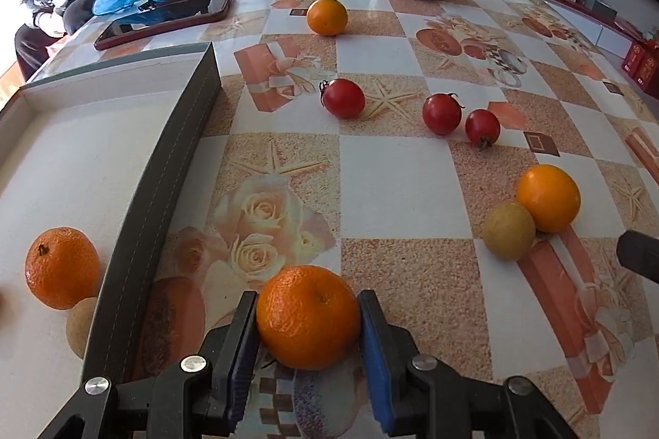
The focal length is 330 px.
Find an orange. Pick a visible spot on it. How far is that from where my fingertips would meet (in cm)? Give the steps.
Where the fingertips would meet: at (306, 304), depth: about 13.1 cm
Orange: at (308, 313), depth: about 9.6 cm
Forward = object depth - fingertip depth = 9.6 - 13.1 = -3.5 cm
Right of the fingertips: about 0.0 cm
Down from the fingertips: about -0.6 cm
Total distance = sqrt(forward^2 + right^2 + down^2) = sqrt((-3.5)^2 + 0.0^2 + (-0.6)^2) = 3.6 cm
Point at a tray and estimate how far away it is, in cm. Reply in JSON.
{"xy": [90, 149], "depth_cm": 18.4}
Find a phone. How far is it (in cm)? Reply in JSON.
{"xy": [206, 9], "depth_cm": 28.9}
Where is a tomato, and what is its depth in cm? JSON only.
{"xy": [441, 108], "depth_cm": 16.3}
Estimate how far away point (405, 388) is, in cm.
7.0
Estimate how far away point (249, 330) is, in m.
0.093
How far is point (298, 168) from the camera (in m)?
0.165
